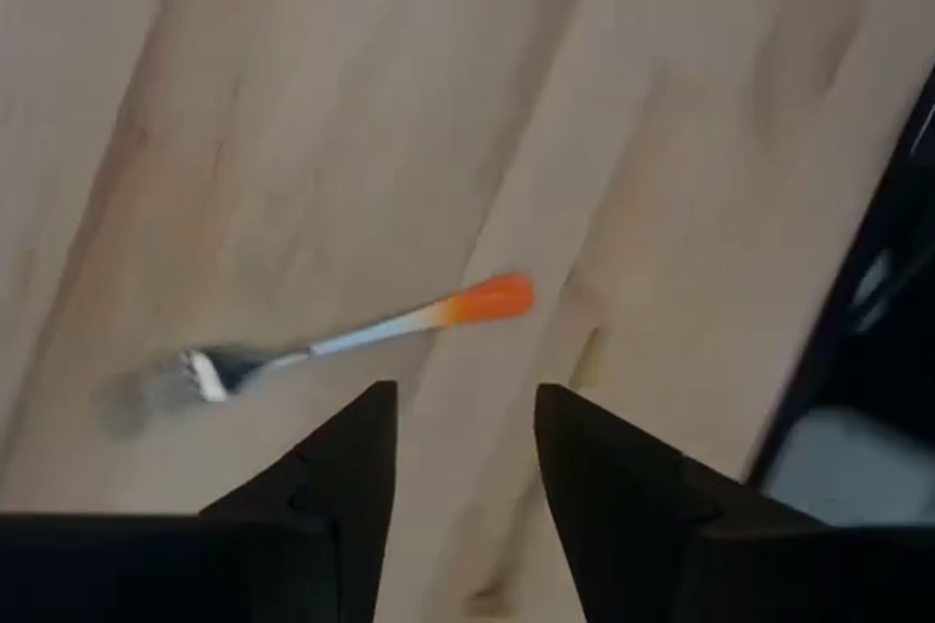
Prompt: Fingertips to the orange-handled fork at (335, 340), what's the distance? Use a full sentence.
Response: The orange-handled fork at (335, 340) lies roughly 12.6 cm from the fingertips.

